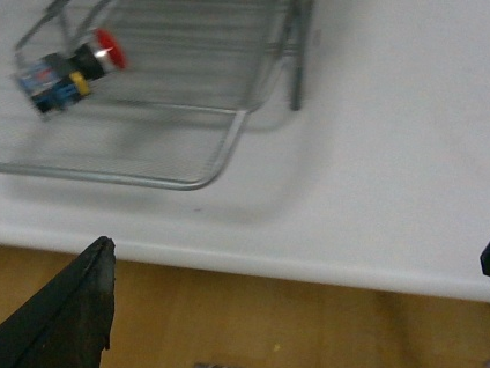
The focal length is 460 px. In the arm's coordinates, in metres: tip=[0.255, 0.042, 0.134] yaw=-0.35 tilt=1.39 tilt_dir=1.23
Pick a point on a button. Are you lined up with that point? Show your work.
Button: at (69, 70)
Where the gripper would land if it went straight down: below the picture
Offset right in the picture ≈ -0.153 m
Offset up in the picture ≈ 0.245 m
Picture right, in the arm's axes = (cos(yaw), sin(yaw)) = (cos(-0.35), sin(-0.35)) = (0.939, -0.343)
Picture up, in the arm's axes = (-sin(yaw), cos(yaw)) = (0.343, 0.939)
Move = offset right × picture right + offset up × picture up = -0.153 × (0.939, -0.343) + 0.245 × (0.343, 0.939) = (-0.060, 0.283) m
New position = tip + move = (0.255, 0.042) + (-0.060, 0.283) = (0.195, 0.325) m
Length of the move = √((-0.060)² + 0.283²) = 0.289 m
Lined up (within 0.02 m)? 0.289 ≥ 0.02, so no
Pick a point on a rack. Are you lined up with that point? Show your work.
Rack: at (60, 170)
Where the gripper would land if it went straight down: below the picture
Offset right in the picture ≈ -0.139 m
Offset up in the picture ≈ 0.155 m
Picture right, in the arm's axes = (cos(yaw), sin(yaw)) = (cos(-0.35), sin(-0.35)) = (0.939, -0.343)
Picture up, in the arm's axes = (-sin(yaw), cos(yaw)) = (0.343, 0.939)
Move = offset right × picture right + offset up × picture up = -0.139 × (0.939, -0.343) + 0.155 × (0.343, 0.939) = (-0.077, 0.193) m
New position = tip + move = (0.255, 0.042) + (-0.077, 0.193) = (0.178, 0.235) m
Length of the move = √((-0.077)² + 0.193²) = 0.208 m
Lined up (within 0.02 m)? 0.208 ≥ 0.02, so no
